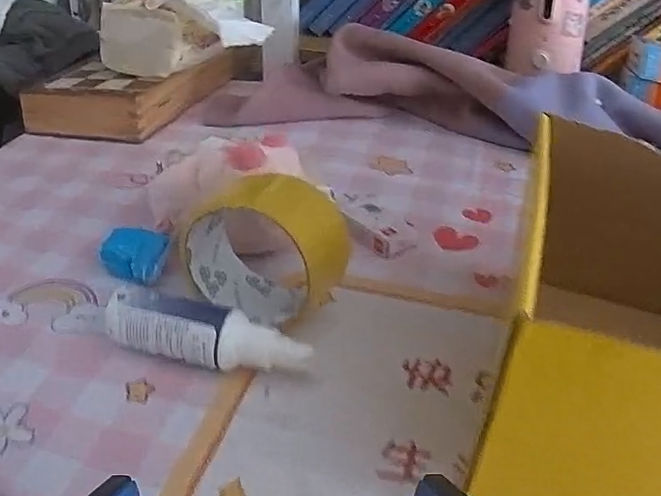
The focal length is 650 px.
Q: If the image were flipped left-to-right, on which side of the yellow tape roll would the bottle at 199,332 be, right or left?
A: Right
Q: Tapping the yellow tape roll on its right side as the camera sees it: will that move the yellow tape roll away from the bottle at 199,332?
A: No
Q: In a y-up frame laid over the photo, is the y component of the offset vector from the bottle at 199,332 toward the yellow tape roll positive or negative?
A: Positive
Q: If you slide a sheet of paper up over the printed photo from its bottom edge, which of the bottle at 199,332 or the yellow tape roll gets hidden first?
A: The bottle
